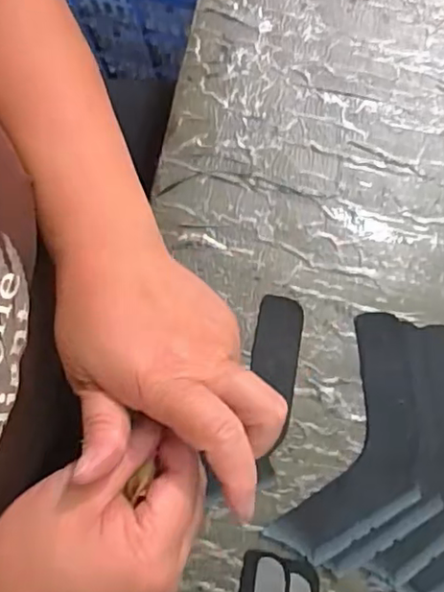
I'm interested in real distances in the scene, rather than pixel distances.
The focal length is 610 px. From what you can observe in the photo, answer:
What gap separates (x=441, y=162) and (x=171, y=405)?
0.846 feet

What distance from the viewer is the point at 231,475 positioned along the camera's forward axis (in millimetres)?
269

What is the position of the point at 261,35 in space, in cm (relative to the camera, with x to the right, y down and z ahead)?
(2.8, -18.4, 40.9)

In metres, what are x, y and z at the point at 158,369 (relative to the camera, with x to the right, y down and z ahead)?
(-0.027, 0.031, 0.273)

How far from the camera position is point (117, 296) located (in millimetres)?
290

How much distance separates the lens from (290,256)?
1.304ft

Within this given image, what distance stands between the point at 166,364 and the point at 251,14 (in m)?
0.268

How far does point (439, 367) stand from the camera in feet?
1.262

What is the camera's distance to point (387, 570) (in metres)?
0.375

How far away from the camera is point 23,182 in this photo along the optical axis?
30.3 cm

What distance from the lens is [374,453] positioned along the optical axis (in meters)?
0.385

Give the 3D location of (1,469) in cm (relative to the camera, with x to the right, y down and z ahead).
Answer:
(-11.0, 8.5, 32.2)

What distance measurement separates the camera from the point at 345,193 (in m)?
0.401

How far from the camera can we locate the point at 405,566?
0.374 meters

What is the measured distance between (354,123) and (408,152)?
4.1cm
